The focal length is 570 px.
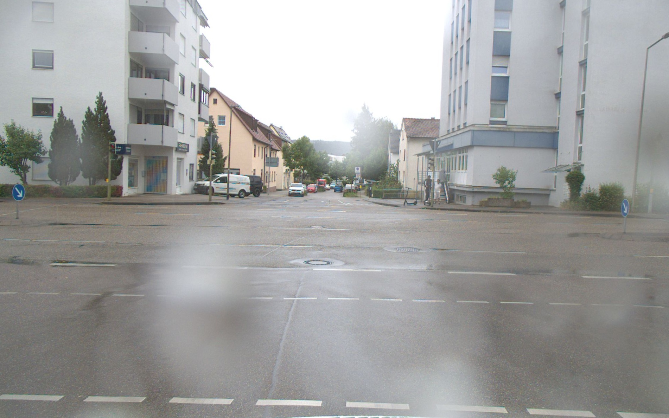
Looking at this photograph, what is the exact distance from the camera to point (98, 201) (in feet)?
100

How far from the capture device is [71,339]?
21.5 feet

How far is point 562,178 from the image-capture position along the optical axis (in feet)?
116

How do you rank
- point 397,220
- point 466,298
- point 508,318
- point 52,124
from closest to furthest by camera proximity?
point 508,318 < point 466,298 < point 397,220 < point 52,124

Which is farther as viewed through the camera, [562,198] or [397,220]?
[562,198]

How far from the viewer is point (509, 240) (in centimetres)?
1831

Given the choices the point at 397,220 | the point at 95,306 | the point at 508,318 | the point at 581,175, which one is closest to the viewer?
the point at 508,318

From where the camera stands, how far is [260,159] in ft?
240

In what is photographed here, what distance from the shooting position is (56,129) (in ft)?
115

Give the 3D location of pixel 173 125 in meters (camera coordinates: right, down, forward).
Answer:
(-11.25, -5.57, 39.68)

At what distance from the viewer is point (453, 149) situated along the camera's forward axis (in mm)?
45132

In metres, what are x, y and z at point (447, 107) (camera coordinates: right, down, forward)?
(9.50, -8.13, 47.38)

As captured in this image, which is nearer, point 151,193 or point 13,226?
point 13,226

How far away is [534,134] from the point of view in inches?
1458

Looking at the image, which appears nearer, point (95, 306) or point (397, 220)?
point (95, 306)

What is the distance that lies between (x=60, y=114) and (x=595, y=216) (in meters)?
29.5

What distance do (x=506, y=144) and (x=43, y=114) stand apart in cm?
2929

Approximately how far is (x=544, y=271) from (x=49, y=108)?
34887mm

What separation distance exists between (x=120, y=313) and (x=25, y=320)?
116cm

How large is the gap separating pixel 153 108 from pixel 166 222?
19953 millimetres

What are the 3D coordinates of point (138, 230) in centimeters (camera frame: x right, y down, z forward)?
(-659, 69, 1920)

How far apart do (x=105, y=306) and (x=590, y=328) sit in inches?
268

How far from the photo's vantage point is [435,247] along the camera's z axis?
1621 cm
